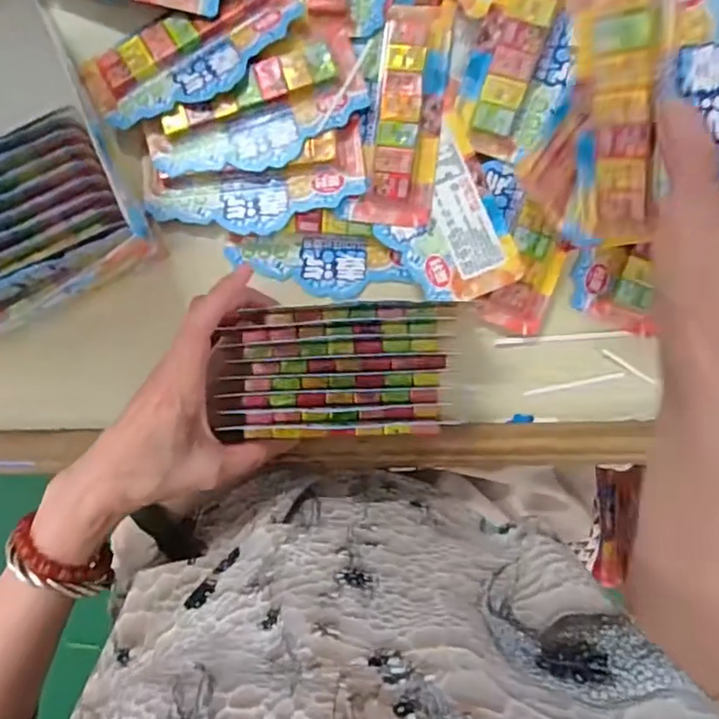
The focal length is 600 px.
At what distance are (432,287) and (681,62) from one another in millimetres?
174

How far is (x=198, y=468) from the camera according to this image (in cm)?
33.3

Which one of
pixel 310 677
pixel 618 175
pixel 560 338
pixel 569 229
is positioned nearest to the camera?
pixel 310 677

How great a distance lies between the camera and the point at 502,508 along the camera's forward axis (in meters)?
0.456

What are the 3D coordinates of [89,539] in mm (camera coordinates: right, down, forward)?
(-147, 97, 320)

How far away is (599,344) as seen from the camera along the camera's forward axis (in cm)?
42.2

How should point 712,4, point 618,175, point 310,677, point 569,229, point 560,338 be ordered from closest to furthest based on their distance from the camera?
point 310,677 < point 712,4 < point 618,175 < point 569,229 < point 560,338

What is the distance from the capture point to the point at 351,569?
29.2 cm

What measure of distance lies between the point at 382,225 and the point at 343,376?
10.5 cm

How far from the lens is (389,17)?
1.281ft

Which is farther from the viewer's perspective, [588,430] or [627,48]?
[588,430]

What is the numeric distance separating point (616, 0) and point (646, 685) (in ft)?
0.919

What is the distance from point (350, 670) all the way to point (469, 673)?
4.3 cm

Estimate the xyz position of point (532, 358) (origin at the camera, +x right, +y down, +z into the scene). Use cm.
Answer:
(11.7, -0.1, 42.2)

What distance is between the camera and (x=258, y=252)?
397 millimetres

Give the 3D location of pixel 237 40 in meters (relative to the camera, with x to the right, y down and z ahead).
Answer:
(-0.078, -0.205, 0.372)

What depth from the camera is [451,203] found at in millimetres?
393

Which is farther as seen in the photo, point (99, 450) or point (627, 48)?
point (99, 450)

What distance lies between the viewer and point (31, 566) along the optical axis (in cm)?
31.1

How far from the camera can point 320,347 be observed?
1.208 feet

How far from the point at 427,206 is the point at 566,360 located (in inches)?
5.62

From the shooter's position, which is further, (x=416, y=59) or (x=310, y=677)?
(x=416, y=59)

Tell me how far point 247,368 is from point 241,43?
20.9 cm
